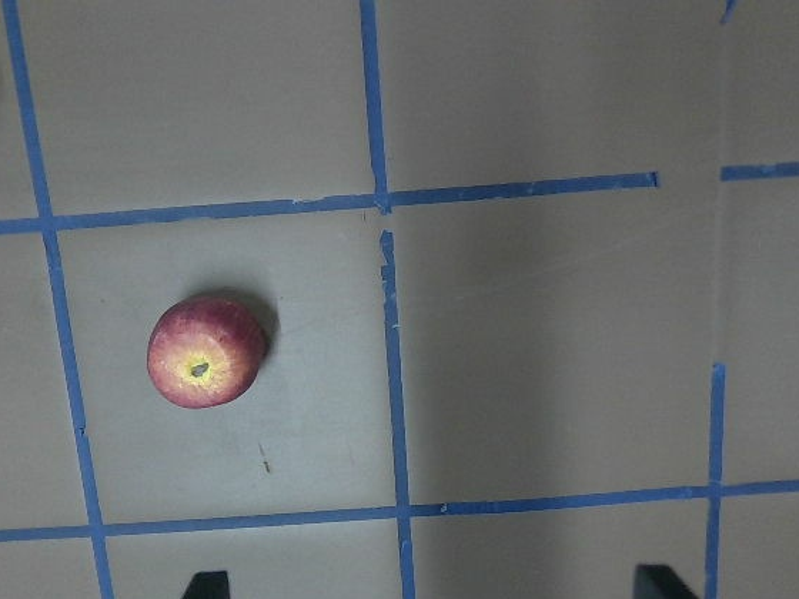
(1) What's the depth to the red apple in cm? Answer in JSON.
Solution: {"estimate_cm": 42.2}
(2) How much is the width of the red apple in cm? Answer in JSON.
Solution: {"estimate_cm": 7.7}
